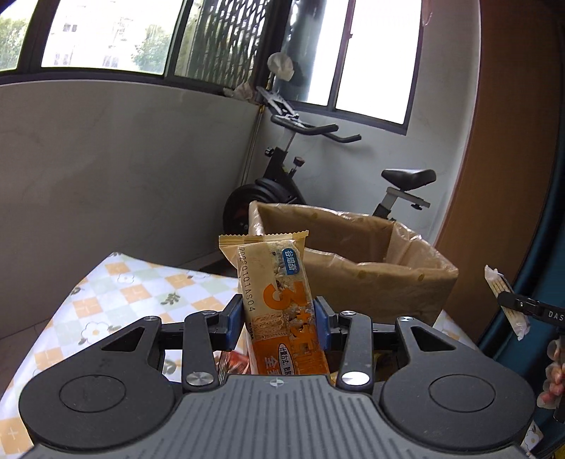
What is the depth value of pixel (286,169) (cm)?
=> about 130 centimetres
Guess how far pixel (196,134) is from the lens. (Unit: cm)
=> about 122 centimetres
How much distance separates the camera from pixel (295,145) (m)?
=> about 1.50 metres
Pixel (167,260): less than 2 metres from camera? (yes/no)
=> yes
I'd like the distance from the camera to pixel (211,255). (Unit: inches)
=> about 65 inches
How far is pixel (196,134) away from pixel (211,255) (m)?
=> about 0.76 metres
